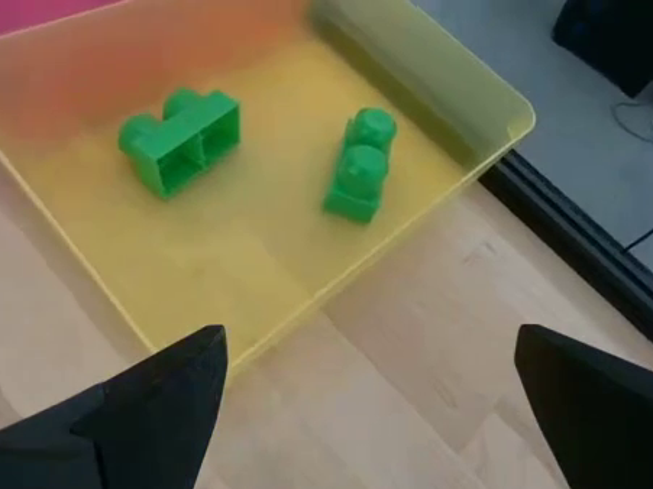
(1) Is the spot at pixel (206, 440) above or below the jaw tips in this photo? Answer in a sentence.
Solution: In the photo, the spot at pixel (206, 440) is below the jaw tips.
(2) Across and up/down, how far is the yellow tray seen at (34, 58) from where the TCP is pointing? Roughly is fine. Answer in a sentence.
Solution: Shift it 15 cm to the left and 7 cm up.
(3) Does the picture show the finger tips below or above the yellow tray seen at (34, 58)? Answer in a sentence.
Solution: The finger tips appear below the yellow tray seen at (34, 58) in the picture.
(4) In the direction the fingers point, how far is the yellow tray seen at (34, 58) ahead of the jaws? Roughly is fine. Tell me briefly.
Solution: 14 cm forward.
